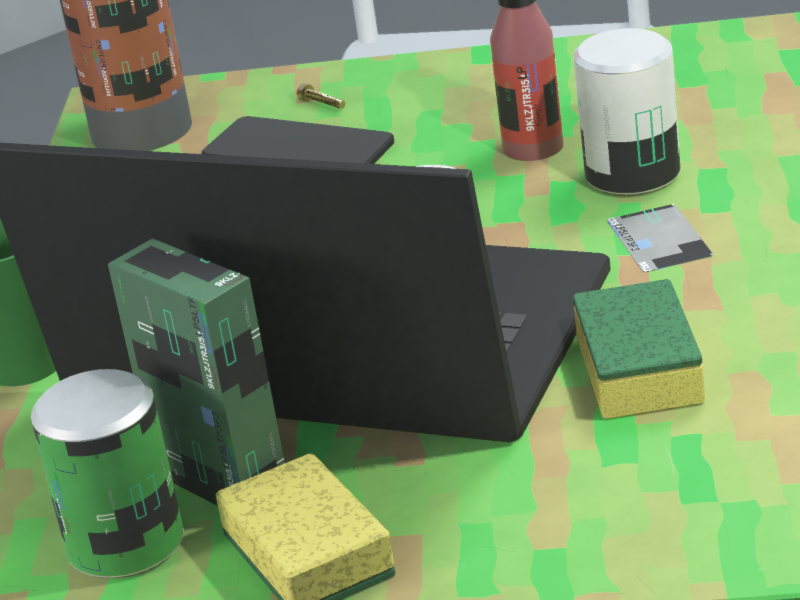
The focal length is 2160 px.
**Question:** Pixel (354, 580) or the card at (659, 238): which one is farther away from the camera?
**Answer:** card at (659, 238)

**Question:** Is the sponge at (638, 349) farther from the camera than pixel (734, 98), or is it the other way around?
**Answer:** pixel (734, 98)

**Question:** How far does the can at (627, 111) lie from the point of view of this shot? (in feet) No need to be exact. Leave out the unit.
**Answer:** 5

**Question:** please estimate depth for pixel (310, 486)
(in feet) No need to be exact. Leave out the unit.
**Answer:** 4

